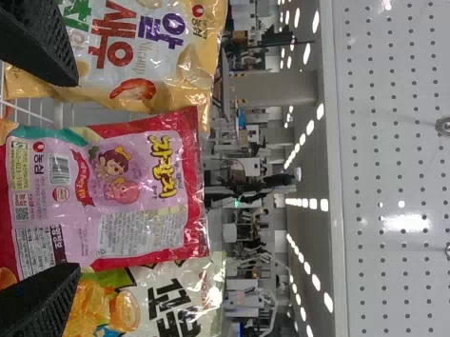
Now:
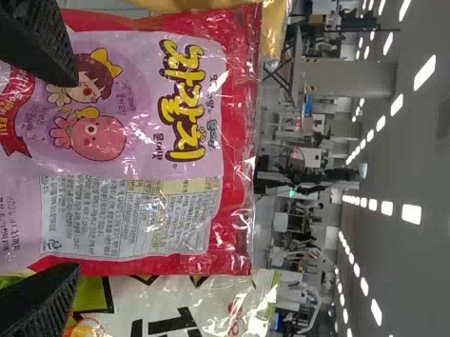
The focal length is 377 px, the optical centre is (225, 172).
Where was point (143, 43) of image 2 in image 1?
[139, 139]
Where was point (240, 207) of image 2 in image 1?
[198, 217]
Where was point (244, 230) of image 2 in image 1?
[202, 231]
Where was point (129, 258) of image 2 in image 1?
[141, 254]
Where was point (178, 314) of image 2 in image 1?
[171, 282]
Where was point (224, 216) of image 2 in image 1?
[190, 224]
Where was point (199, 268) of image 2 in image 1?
[179, 255]
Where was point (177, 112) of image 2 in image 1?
[161, 173]
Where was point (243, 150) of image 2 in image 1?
[196, 186]
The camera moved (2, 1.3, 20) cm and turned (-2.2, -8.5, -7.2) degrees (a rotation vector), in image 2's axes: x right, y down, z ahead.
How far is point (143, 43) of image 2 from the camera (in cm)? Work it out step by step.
Same point in image 1: (139, 139)
Lens distortion: small
Corrected for the turn = (139, 139) rotated by (2.2, 8.5, 7.2) degrees = (202, 118)
Disparity in y = 118 - 43 = 75 px
Pixels from centre = 118 - 172 = -54 px
Depth = (focal length * move down - pixels from centre * move ahead) / disparity = (377 * 1.3 - (-54) * 20) / 75 = (490.1 - (-1080)) / 75 = 1570.1 / 75 = 20.9 cm
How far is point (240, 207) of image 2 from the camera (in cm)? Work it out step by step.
Same point in image 1: (198, 217)
Lens distortion: small
Corrected for the turn = (198, 217) rotated by (2.2, 8.5, 7.2) degrees = (249, 202)
Disparity in x = 249 - 240 = 9 px, too small to triangulate
Estimated depth ~ 24.4 cm
